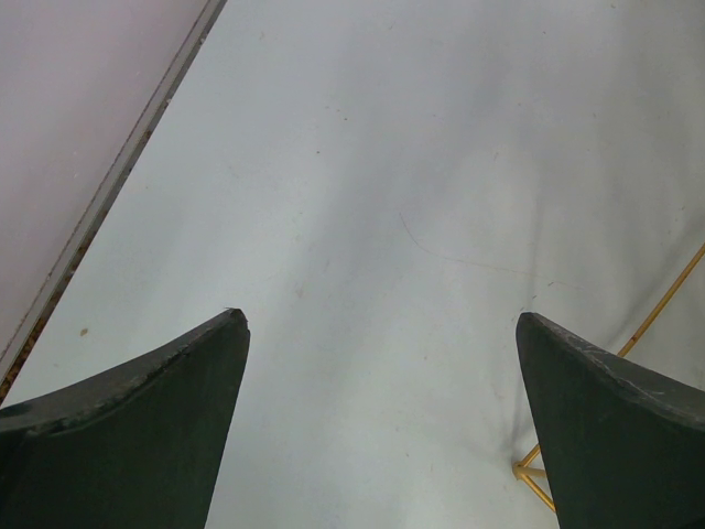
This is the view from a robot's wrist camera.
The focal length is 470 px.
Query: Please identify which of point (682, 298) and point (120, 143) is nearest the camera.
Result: point (682, 298)
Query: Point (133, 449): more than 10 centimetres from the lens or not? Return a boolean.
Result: false
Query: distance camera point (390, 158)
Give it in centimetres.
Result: 42 centimetres
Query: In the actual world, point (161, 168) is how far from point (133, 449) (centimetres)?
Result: 37 centimetres
